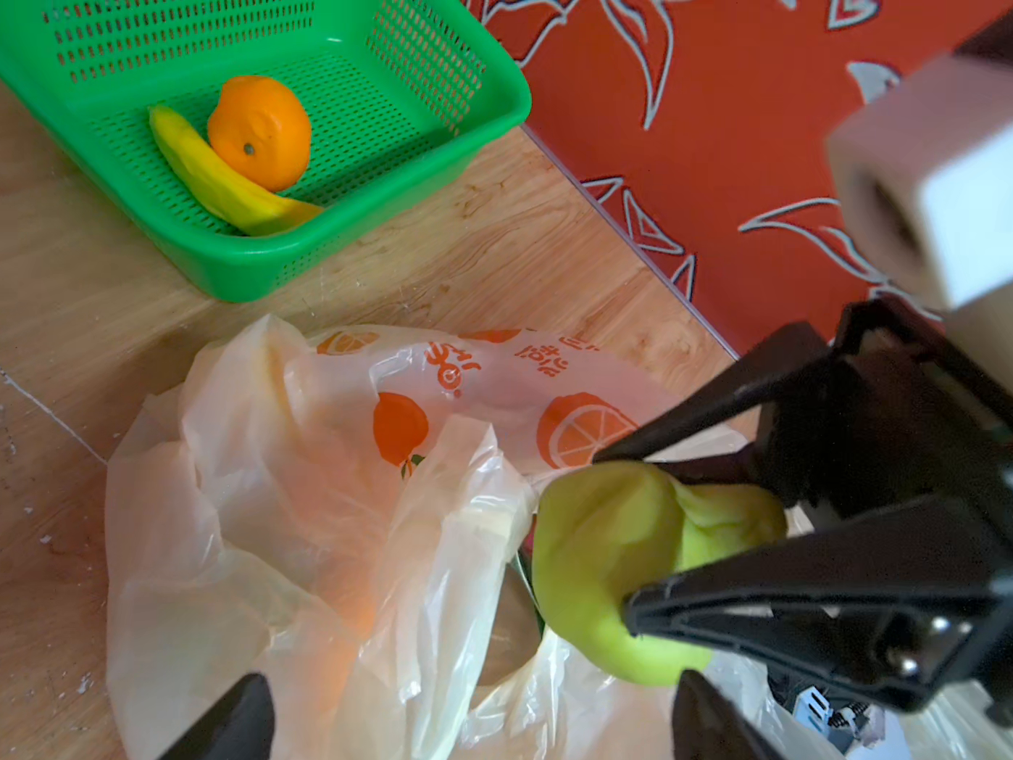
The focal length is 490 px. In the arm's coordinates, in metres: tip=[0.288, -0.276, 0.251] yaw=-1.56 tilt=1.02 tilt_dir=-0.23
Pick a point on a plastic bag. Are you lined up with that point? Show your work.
Plastic bag: pixel (330, 460)
Going straight down, the gripper lands at: (378, 705)
Error right in the picture ≈ -0.019 m
Error up in the picture ≈ 0.104 m
Picture right, in the arm's axes = (cos(yaw), sin(yaw)) = (cos(-1.56), sin(-1.56)) = (0.011, -1.000)
Picture up, in the arm's axes = (-sin(yaw), cos(yaw)) = (1.000, 0.011)
Move = error right × picture right + error up × picture up = -0.019 × (0.011, -1.000) + 0.104 × (1.000, 0.011) = (0.104, 0.020) m
New position = tip + move = (0.288, -0.276) + (0.104, 0.020) = (0.392, -0.256) m
Length of the move = √(0.104² + 0.020²) = 0.106 m
Lined up (within 0.02 m)? 0.106 ≥ 0.02, so no
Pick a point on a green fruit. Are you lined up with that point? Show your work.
Green fruit: pixel (625, 527)
Going straight down, the gripper lands at: (378, 705)
Error right in the picture ≈ 0.059 m
Error up in the picture ≈ 0.044 m
Picture right, in the arm's axes = (cos(yaw), sin(yaw)) = (cos(-1.56), sin(-1.56)) = (0.011, -1.000)
Picture up, in the arm's axes = (-sin(yaw), cos(yaw)) = (1.000, 0.011)
Move = error right × picture right + error up × picture up = 0.059 × (0.011, -1.000) + 0.044 × (1.000, 0.011) = (0.045, -0.059) m
New position = tip + move = (0.288, -0.276) + (0.045, -0.059) = (0.333, -0.335) m
Length of the move = √(0.045² + (-0.059)²) = 0.074 m
Lined up (within 0.02 m)? 0.074 ≥ 0.02, so no
